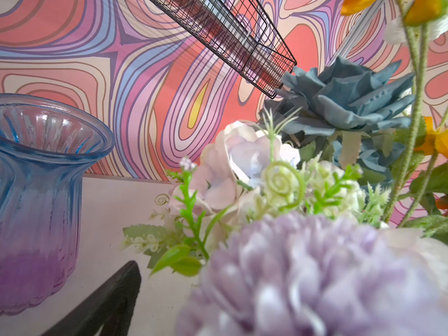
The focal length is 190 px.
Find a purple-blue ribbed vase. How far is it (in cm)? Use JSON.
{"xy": [44, 140], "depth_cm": 20.4}
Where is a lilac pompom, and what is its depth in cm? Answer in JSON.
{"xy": [337, 281], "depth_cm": 4.8}
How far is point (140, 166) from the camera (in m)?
0.555
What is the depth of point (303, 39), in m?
0.644
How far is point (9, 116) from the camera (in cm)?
17.3
